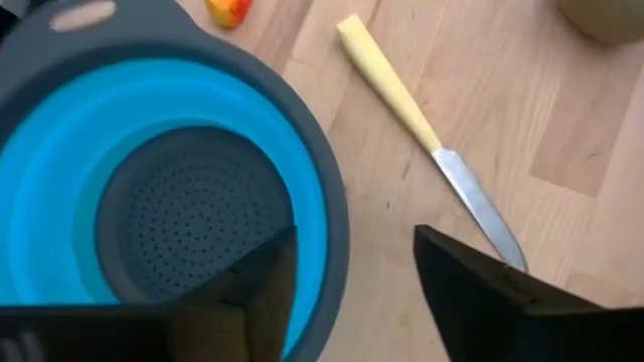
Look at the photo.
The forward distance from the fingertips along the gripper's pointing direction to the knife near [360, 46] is 145 millimetres.
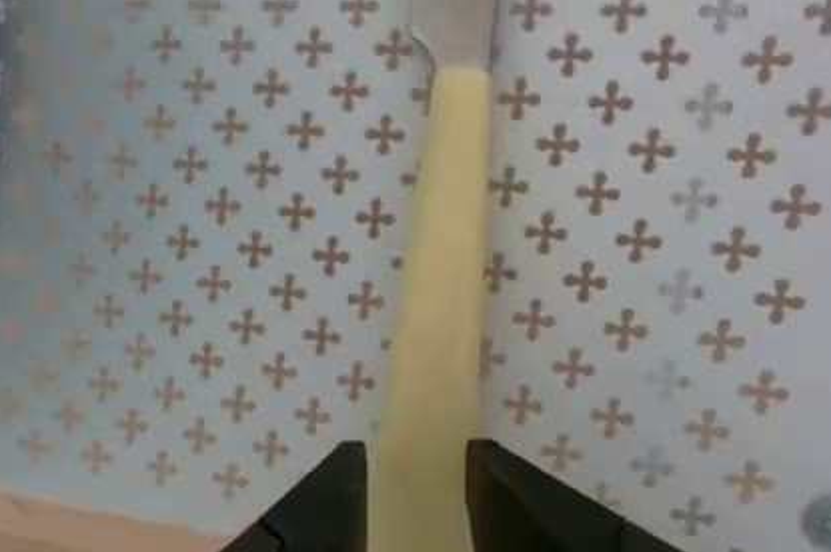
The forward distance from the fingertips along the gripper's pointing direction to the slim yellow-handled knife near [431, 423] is 9 millimetres.
